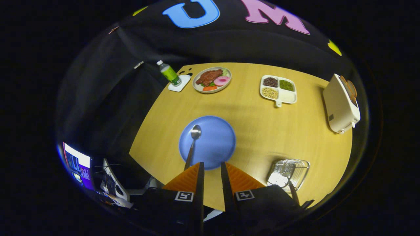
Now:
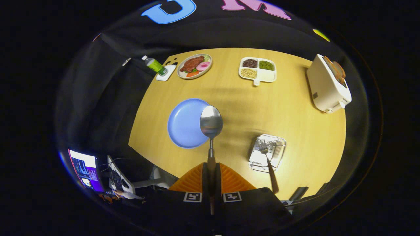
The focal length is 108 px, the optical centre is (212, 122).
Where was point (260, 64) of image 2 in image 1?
[280, 83]
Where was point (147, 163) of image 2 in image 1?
[146, 174]
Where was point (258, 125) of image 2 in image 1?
[279, 148]
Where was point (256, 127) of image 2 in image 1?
[276, 150]
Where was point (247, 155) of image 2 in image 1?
[266, 177]
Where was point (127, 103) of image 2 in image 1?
[133, 109]
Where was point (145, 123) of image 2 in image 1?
[151, 134]
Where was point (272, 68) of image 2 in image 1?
[292, 88]
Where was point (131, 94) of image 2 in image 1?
[138, 101]
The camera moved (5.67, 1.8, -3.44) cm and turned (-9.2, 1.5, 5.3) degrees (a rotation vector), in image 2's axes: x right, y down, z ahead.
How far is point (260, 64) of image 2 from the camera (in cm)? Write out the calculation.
In image 1: (280, 83)
Lens distortion: too large to triangulate
Depth ≈ 38.4 cm
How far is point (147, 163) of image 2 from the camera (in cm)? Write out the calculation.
In image 1: (146, 174)
Lens distortion: too large to triangulate
Depth ≈ 126.5 cm
